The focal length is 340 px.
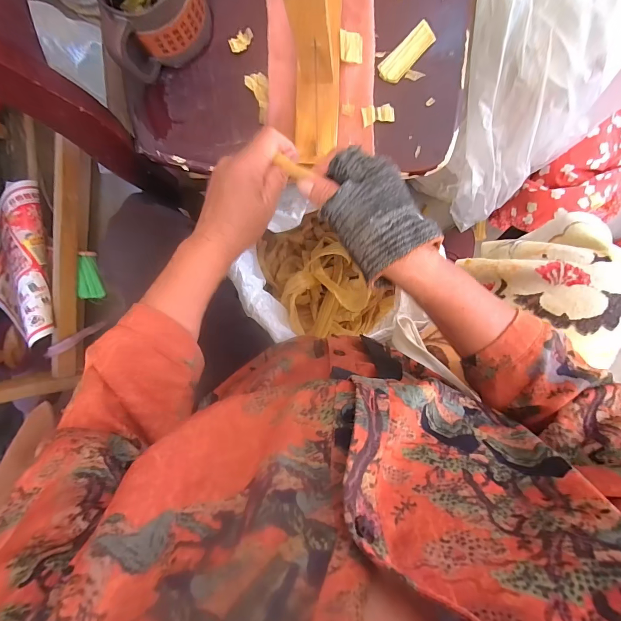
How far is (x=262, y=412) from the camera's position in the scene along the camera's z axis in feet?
0.768

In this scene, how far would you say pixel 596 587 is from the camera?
147 millimetres

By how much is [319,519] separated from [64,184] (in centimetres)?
75.8

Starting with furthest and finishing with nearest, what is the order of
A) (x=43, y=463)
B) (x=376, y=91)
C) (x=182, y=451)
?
(x=376, y=91)
(x=43, y=463)
(x=182, y=451)

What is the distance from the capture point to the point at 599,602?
0.143 m

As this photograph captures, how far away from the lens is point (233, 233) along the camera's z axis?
0.310 meters

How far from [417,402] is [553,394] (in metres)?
0.112

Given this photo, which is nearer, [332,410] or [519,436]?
[332,410]

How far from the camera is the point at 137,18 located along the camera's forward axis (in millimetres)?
333

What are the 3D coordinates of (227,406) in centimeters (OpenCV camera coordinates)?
(-5.7, 6.7, 23.7)

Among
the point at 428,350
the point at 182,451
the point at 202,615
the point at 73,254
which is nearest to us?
the point at 202,615

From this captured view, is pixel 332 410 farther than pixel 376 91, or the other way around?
pixel 376 91

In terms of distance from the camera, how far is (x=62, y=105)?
1.002 ft

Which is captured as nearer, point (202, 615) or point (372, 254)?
point (202, 615)

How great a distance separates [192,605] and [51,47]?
0.813m

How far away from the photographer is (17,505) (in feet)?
0.751

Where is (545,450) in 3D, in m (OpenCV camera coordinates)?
(0.155, 0.093, 0.223)

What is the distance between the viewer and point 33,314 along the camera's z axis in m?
0.631

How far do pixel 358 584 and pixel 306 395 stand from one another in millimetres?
103

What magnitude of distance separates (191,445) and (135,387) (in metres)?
0.102

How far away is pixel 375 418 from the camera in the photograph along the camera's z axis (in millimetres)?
201

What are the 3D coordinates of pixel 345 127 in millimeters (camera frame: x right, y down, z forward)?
(40, -207, 383)

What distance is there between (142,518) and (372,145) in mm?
393
